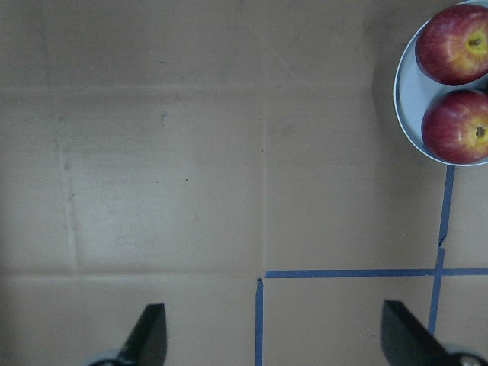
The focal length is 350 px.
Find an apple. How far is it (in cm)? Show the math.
Pixel: (454, 122)
Endpoints: (454, 91), (454, 163)
Apparent span = 163 - 91 = 72 px
True span ≈ 7.7 cm
Distance = focal length × true span / apparent span = 350 × 7.7 / 72 = 37.4 cm
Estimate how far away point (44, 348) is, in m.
0.494
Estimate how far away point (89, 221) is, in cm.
45.4
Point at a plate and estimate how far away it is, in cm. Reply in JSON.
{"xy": [414, 91], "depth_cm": 41.1}
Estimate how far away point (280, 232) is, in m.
0.456
